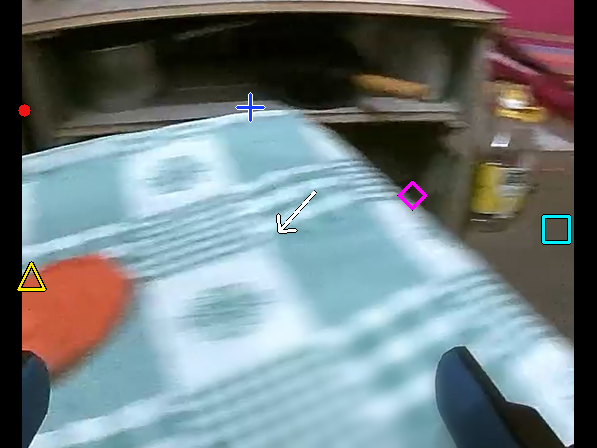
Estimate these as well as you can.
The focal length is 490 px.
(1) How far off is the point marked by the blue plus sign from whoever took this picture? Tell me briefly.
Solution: About 81.4 cm from the camera.
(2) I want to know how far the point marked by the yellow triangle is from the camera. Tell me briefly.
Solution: Close to 25.4 cm.
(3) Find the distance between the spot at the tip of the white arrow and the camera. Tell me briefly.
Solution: Looks like 32.3 cm.
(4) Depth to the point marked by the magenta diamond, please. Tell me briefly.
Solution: Looks like 105.4 cm.
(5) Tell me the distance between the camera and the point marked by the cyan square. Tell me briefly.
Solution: Looks like 116.8 cm.
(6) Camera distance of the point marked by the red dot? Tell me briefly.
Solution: About 68.0 cm from the camera.
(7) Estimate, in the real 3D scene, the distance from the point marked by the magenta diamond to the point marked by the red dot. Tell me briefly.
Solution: Best guess: 78.2 cm.
